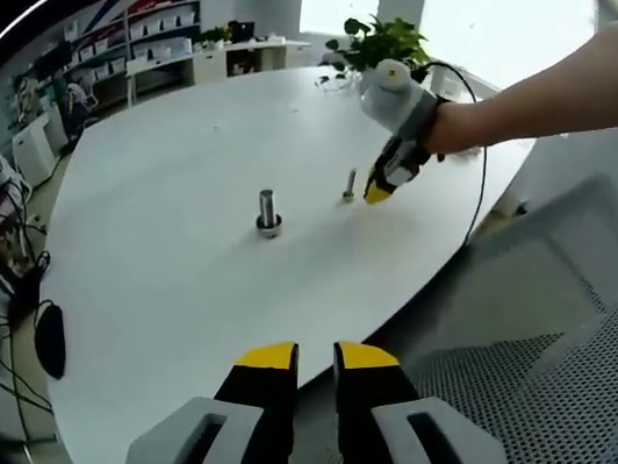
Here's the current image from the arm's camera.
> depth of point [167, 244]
Depth: 0.319 metres.
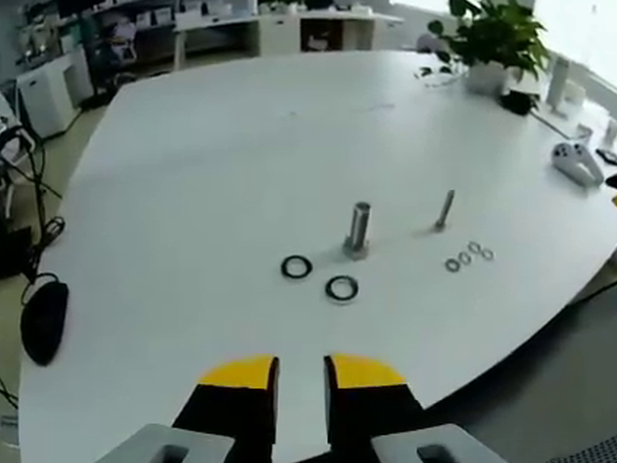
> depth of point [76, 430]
Depth: 0.190 metres.
